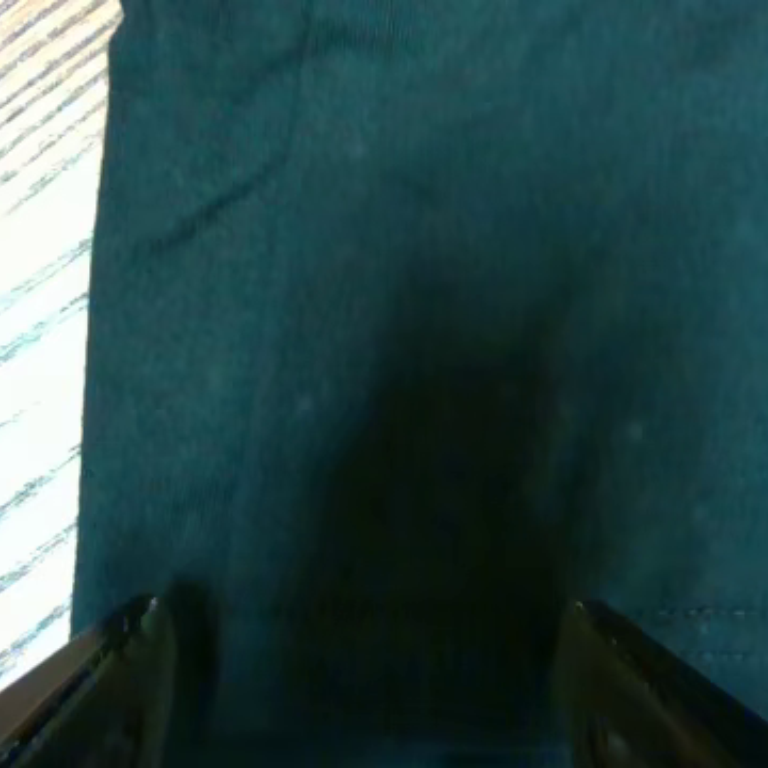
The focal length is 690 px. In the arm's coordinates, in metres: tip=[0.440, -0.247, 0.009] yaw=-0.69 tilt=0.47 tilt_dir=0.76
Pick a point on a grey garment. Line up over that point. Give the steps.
Grey garment: pixel (570, 299)
Going straight down, the gripper lands at: (358, 618)
Gap right in the image ~ 0.032 m
Gap up in the image ~ 0.048 m
Image right, in the arm's axes = (cos(yaw), sin(yaw)) = (cos(-0.69), sin(-0.69)) = (0.771, -0.637)
Image up, in the arm's axes = (-sin(yaw), cos(yaw)) = (0.637, 0.771)
Move = gap right * image right + gap up * image up = 0.032 * (0.771, -0.637) + 0.048 * (0.637, 0.771) = (0.055, 0.017) m
Goal = tip + move = (0.440, -0.247) + (0.055, 0.017) = (0.495, -0.230) m
Length of the move = sqrt(0.055**2 + 0.017**2) = 0.058 m
Lined up to begin with (within 0.02 m)? 0.058 >= 0.02, so no
